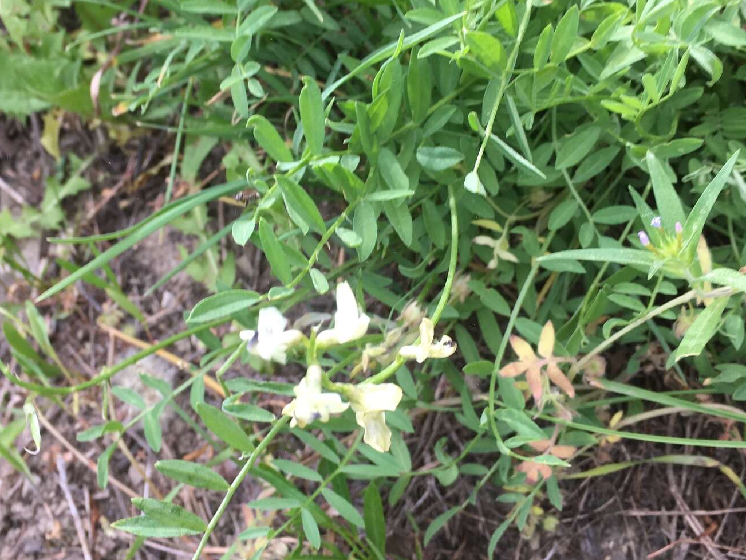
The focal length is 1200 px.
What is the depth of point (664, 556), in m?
0.426
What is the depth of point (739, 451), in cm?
41.8
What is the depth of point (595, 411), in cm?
42.3
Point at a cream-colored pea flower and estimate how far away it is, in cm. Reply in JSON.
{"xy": [374, 411], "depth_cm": 31.6}
